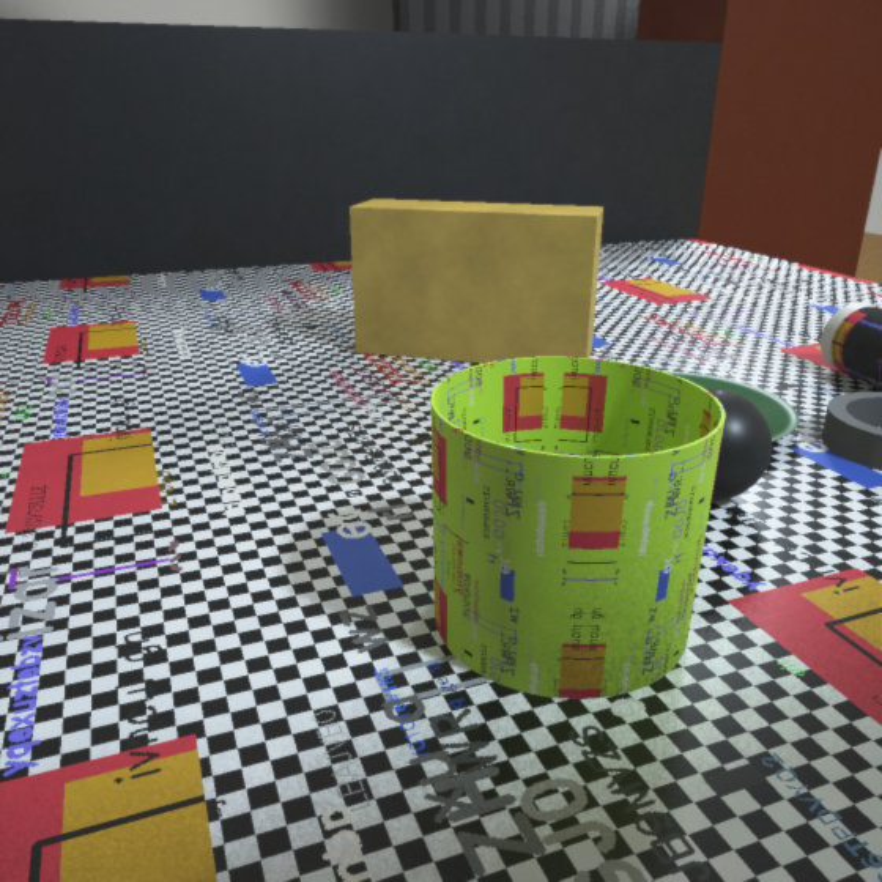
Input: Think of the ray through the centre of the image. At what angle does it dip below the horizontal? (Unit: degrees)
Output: Roughly 23 degrees
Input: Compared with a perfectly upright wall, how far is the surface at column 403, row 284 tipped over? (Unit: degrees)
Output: Roughly 0 degrees
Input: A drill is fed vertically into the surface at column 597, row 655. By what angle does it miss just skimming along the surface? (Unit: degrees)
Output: Roughly 1 degree
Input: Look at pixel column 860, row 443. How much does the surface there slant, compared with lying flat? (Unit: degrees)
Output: Roughly 90 degrees
